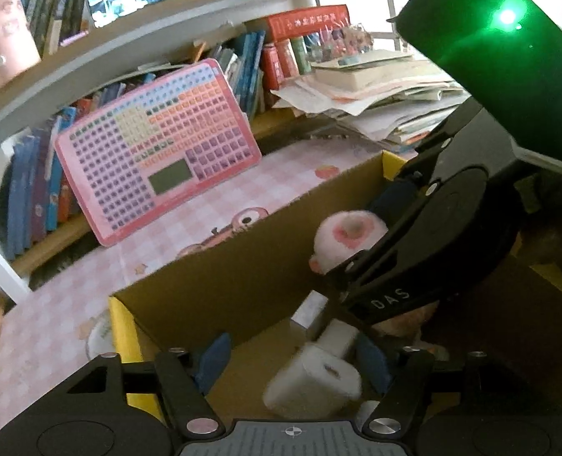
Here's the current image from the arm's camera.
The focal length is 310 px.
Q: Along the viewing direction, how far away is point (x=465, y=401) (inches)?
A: Roughly 2 in from the viewpoint.
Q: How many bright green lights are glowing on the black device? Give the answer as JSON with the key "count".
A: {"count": 1}
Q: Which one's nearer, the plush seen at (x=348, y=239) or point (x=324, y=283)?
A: The plush seen at (x=348, y=239).
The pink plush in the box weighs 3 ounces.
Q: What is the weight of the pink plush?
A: 3 ounces
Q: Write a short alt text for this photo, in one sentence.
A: A black gripper reaches into an open box holding a pink plush and white items, with shelves of books behind it.
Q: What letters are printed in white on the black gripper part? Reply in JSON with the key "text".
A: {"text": "DAS"}
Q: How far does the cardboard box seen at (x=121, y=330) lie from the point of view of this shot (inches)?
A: About 6 in from the camera.
